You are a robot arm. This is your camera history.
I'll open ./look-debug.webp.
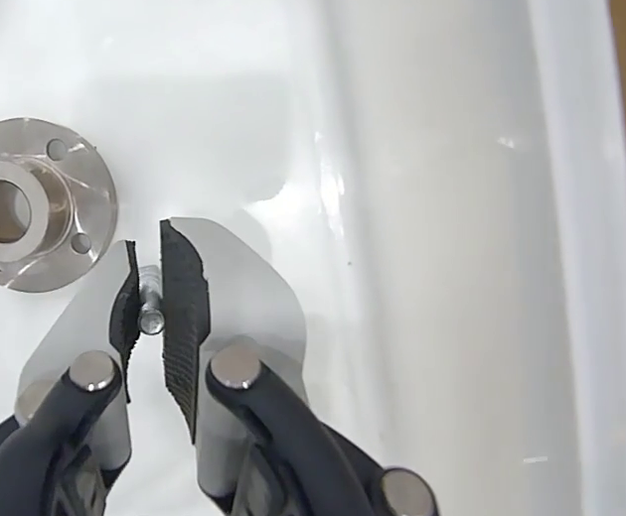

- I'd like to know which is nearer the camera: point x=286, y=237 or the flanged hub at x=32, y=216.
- the flanged hub at x=32, y=216
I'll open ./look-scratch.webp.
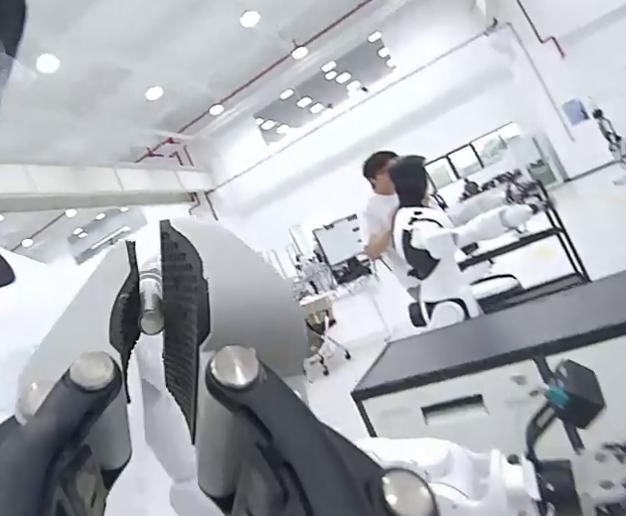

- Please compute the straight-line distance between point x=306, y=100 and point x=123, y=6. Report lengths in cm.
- 314.9 cm
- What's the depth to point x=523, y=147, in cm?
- 581.7 cm
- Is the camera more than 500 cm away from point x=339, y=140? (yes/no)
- yes
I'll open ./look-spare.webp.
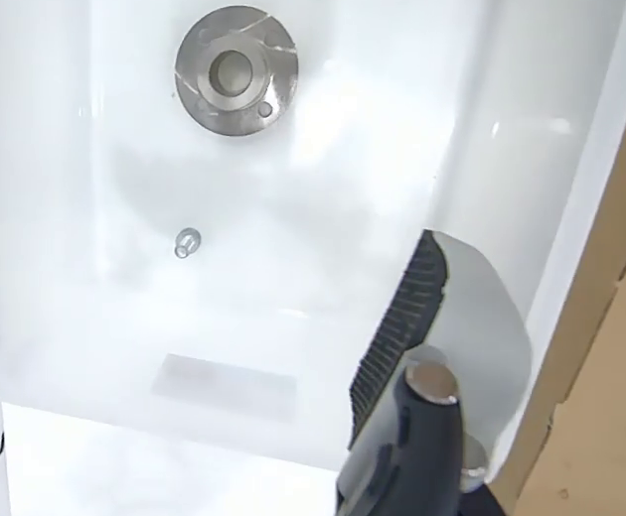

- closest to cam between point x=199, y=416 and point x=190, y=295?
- point x=199, y=416
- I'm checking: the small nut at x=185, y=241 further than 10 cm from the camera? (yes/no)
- yes
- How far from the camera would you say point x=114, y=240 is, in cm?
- 25.0 cm
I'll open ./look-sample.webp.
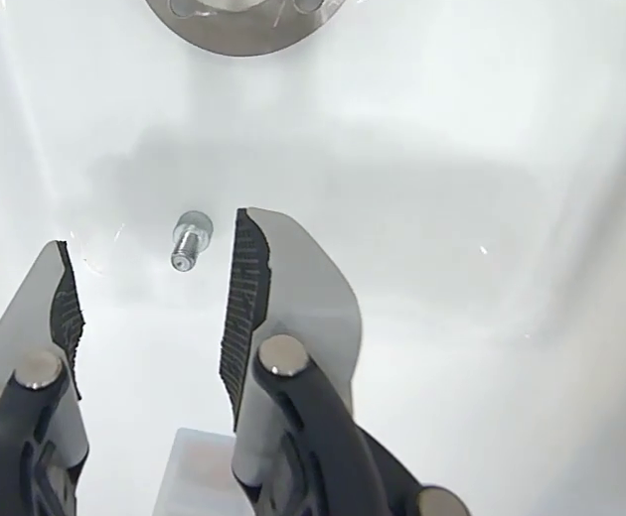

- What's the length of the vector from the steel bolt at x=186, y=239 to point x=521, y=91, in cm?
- 10.4 cm
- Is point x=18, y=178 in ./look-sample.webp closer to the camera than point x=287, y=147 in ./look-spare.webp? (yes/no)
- yes
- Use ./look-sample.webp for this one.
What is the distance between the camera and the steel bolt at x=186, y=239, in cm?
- 15.5 cm
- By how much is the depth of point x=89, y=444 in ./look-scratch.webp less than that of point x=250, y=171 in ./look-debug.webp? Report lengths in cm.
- 8.0 cm
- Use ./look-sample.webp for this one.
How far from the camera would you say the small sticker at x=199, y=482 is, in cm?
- 13.1 cm
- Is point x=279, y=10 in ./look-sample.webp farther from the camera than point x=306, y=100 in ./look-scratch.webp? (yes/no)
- no
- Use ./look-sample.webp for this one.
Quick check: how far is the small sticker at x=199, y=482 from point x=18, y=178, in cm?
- 11.7 cm
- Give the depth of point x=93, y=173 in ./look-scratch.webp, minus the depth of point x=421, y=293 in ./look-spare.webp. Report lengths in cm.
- 568.2 cm
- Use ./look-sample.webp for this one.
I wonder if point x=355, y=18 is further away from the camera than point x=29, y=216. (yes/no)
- no
